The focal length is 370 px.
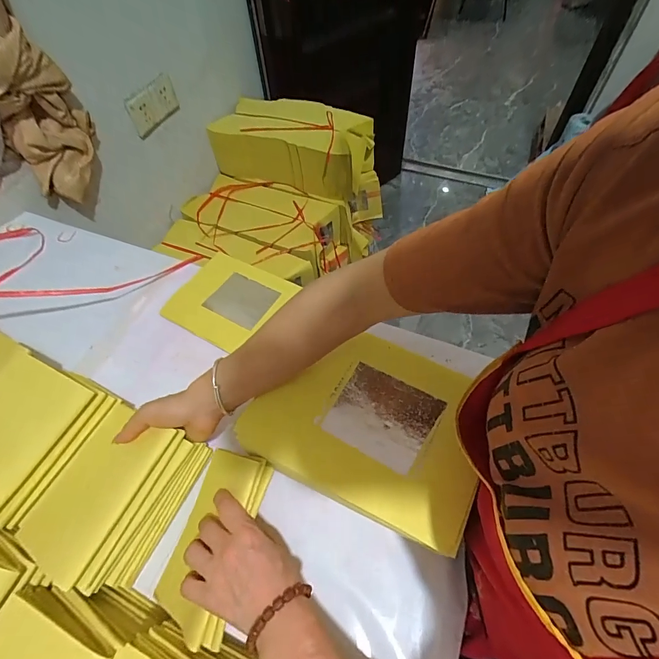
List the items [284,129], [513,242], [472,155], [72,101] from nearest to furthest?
1. [513,242]
2. [72,101]
3. [284,129]
4. [472,155]

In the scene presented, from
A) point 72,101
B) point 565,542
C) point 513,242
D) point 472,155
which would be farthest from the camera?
point 472,155

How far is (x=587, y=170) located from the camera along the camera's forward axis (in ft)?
0.623

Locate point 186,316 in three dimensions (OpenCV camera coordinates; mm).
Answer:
(-237, -22, 609)

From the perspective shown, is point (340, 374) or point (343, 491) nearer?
point (343, 491)

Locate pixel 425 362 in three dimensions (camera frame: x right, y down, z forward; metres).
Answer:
(0.107, 0.036, 0.407)

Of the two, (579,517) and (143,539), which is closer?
(579,517)

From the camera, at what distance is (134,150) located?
1294 millimetres

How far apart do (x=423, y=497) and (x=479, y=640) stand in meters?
0.193

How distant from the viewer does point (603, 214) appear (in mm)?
181

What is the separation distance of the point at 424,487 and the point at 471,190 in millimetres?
2245

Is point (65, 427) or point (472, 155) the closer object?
point (65, 427)

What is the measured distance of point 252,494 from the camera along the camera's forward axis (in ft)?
1.211

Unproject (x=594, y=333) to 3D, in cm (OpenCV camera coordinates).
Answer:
(13.4, 0.2, 18.5)

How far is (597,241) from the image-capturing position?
0.186m

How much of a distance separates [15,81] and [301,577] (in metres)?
0.929

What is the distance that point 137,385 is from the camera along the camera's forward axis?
0.564 metres

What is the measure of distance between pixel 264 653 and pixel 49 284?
2.366 feet

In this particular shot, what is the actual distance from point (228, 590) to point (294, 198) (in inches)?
44.71

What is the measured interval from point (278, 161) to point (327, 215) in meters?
0.238

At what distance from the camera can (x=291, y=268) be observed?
1.074 meters

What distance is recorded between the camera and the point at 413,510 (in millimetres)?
332

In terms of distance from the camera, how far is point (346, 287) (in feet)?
1.035
